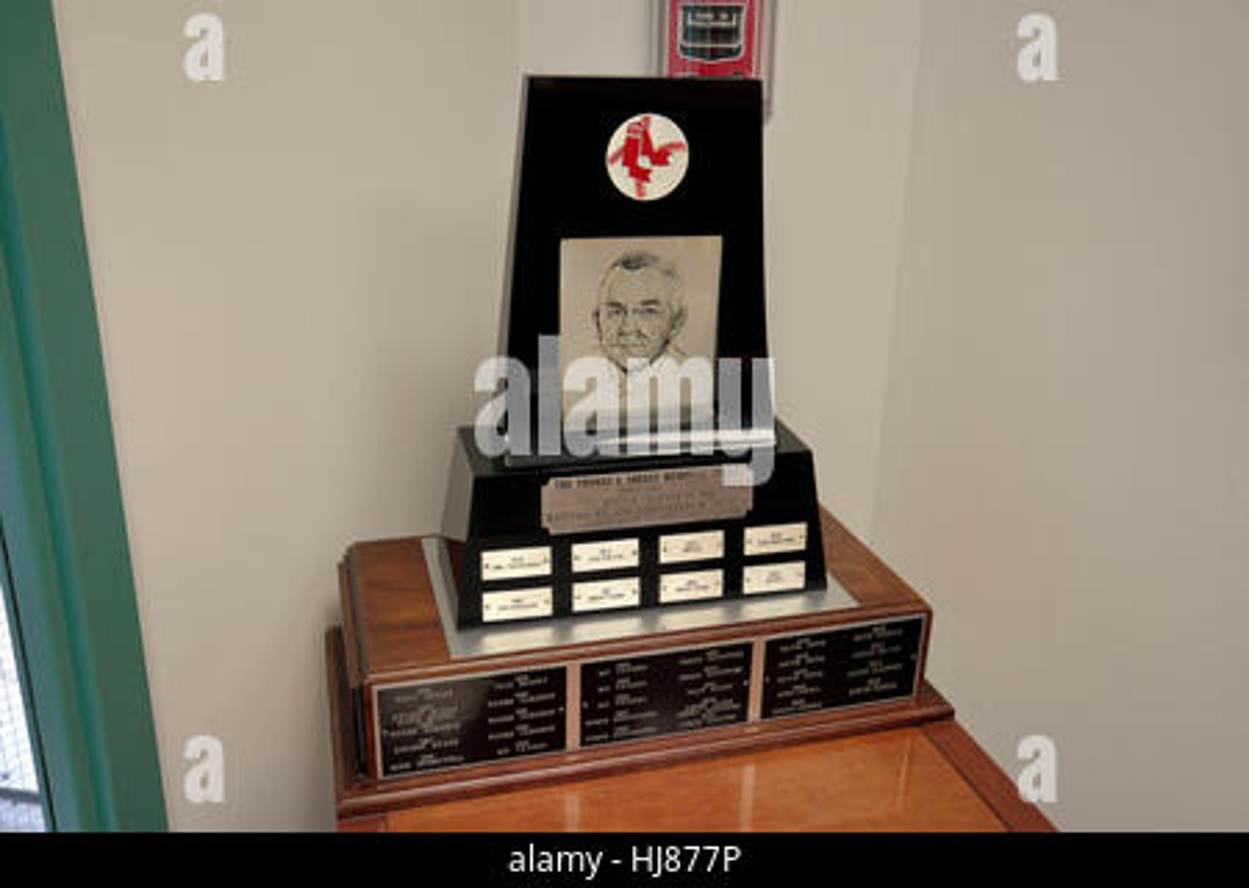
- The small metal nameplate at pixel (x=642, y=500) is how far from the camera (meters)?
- It's 1.264 m away.
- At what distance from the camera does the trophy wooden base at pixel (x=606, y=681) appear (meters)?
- It's roughly 1.248 m from the lens.
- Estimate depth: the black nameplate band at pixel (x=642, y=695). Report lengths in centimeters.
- 126.1 cm.
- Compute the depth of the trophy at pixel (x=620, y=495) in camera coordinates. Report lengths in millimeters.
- Depth: 1258 mm.
